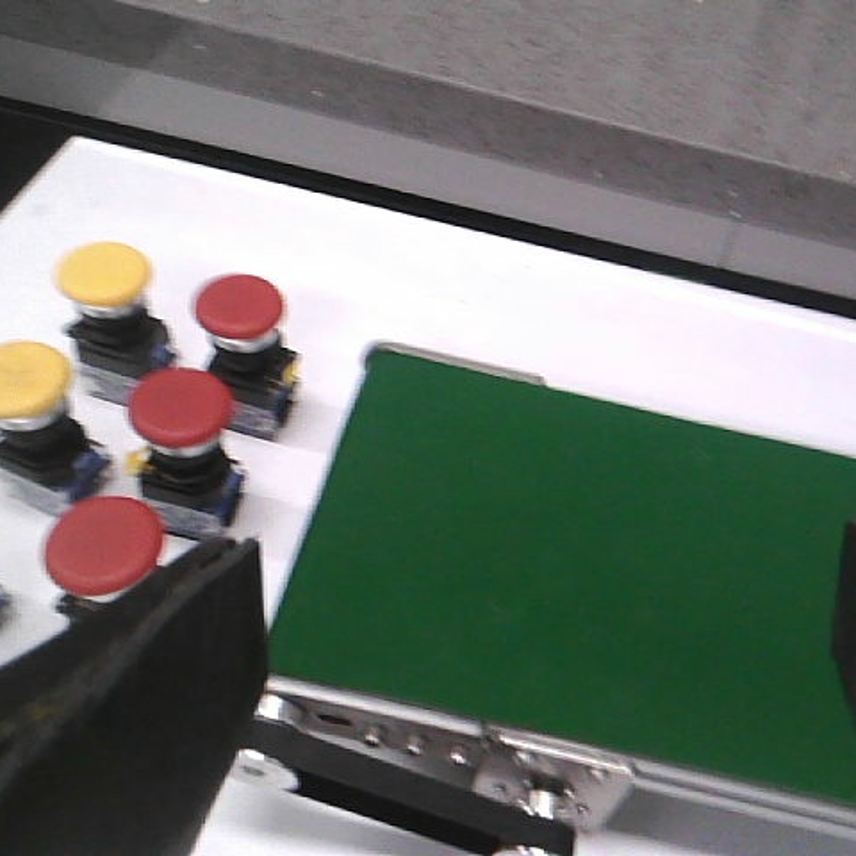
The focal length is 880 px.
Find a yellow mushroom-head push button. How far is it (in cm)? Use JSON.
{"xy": [123, 346], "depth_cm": 40.0}
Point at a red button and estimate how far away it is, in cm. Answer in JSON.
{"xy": [104, 544], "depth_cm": 29.9}
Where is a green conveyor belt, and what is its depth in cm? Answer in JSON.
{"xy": [532, 557], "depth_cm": 33.3}
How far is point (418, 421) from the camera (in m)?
0.365
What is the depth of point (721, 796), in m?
0.294
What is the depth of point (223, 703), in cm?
10.2
